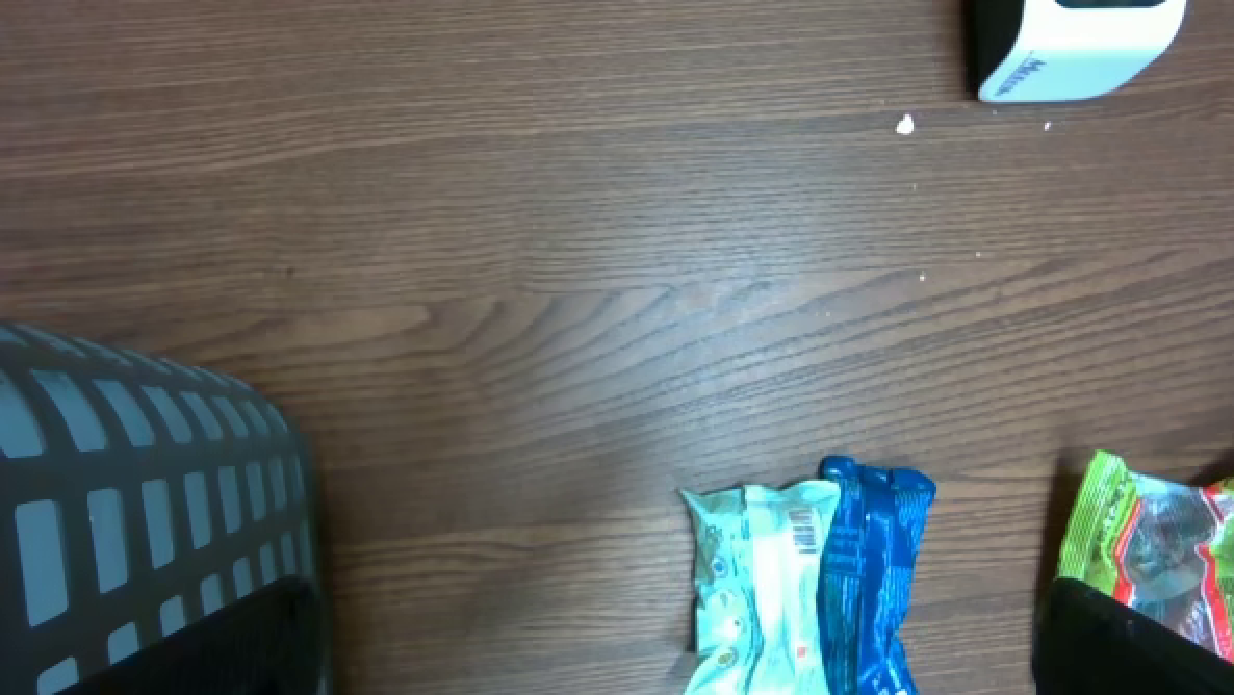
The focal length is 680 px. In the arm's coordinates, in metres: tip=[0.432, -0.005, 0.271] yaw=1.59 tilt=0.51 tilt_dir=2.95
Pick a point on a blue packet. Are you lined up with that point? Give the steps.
Blue packet: pixel (870, 548)
Spot straight below the gripper: (606, 456)
Gap right in the picture ≈ 0.138 m
Gap up in the picture ≈ -0.045 m
Picture right, in the arm's axes = (cos(yaw), sin(yaw)) = (cos(1.59), sin(1.59)) = (-0.019, 1.000)
Picture up, in the arm's axes = (-sin(yaw), cos(yaw)) = (-1.000, -0.019)
Move = gap right × picture right + gap up × picture up = 0.138 × (-0.019, 1.000) + (-0.045) × (-1.000, -0.019) = (0.042, 0.139) m
Goal = tip + move = (0.432, -0.005) + (0.042, 0.139) = (0.474, 0.134) m
Length of the move = √(0.042² + 0.139²) = 0.145 m
Lined up (within 0.02 m)? 0.145 ≥ 0.02, so no
